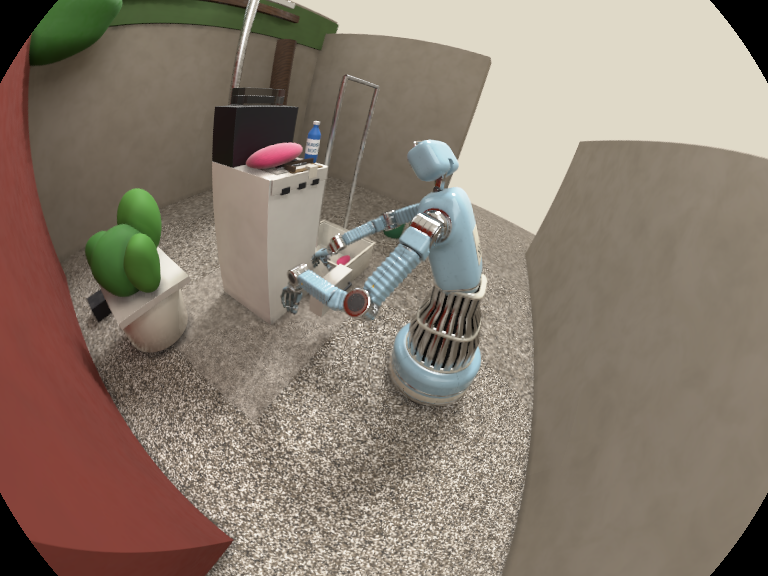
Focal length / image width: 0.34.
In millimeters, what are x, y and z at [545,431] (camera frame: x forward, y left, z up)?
(1103, -890, -791)

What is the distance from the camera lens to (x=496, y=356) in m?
1.679

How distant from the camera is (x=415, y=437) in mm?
1121

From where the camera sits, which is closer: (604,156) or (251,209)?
(251,209)

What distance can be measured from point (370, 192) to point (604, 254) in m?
3.045

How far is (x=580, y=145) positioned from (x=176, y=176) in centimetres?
471.2

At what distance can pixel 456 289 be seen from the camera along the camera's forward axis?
968 millimetres

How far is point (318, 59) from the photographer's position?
9.166ft

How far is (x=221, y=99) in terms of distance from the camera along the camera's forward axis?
2.016 m

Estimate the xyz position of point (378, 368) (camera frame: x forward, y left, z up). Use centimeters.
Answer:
(139.6, 3.0, -44.2)

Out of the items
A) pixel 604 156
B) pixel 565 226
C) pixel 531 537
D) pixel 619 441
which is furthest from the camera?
pixel 565 226

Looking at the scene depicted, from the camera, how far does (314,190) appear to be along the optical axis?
1220 mm

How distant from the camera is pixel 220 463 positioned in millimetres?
771

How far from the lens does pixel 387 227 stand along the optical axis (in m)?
1.279

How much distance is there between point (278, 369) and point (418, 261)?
36.04 inches

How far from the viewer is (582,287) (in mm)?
1441

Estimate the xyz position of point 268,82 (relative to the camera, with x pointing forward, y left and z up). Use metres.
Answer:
(2.418, 1.489, 2.650)

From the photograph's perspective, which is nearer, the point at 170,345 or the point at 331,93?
the point at 170,345

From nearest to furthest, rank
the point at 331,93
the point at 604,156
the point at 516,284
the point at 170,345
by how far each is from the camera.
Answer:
the point at 170,345 → the point at 604,156 → the point at 516,284 → the point at 331,93

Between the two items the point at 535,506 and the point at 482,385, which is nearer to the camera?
the point at 535,506

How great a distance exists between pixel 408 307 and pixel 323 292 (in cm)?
109.4

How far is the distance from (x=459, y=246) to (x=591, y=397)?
0.977 m

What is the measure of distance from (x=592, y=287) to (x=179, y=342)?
248.6 centimetres
